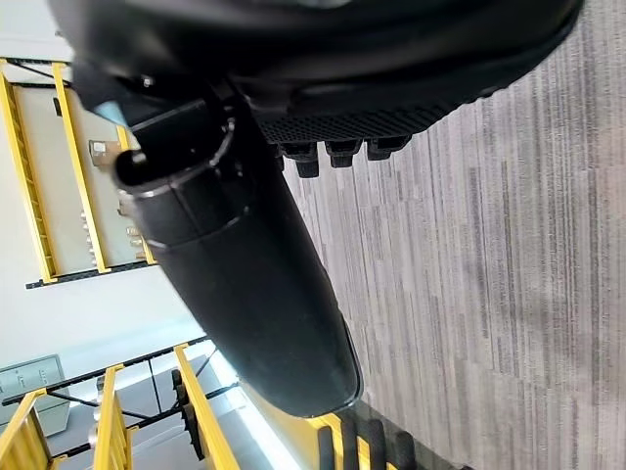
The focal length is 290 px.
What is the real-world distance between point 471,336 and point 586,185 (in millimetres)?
399

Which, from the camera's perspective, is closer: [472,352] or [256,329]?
[256,329]

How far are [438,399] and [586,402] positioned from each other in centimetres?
35.8

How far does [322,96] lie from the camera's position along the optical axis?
6.2cm

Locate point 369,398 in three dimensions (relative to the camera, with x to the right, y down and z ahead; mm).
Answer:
(211, 577, 1097)

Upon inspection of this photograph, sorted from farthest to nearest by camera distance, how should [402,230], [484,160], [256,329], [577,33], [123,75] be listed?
[402,230] > [484,160] > [577,33] > [256,329] > [123,75]

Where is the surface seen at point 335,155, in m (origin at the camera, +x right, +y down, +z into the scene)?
(0.011, -0.042, 0.141)

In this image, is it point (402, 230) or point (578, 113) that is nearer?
point (578, 113)

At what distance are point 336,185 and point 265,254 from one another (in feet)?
3.32

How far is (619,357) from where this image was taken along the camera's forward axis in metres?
0.49

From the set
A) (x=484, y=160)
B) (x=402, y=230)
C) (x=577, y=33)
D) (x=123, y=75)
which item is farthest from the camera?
(x=402, y=230)

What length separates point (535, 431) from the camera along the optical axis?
2.044 feet

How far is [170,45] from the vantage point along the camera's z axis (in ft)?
0.16

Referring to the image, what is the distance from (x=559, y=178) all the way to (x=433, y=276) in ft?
1.14

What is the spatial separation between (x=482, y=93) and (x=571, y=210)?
61.6 cm

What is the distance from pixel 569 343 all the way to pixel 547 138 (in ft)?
1.25

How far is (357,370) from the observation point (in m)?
0.11

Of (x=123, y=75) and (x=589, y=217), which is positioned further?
(x=589, y=217)

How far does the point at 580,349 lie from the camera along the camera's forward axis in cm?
53.6

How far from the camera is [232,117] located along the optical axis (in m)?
0.06

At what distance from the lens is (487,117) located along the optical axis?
606 mm

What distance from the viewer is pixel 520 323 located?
2.022 feet

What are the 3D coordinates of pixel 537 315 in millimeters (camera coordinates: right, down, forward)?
(449, 145, 587)
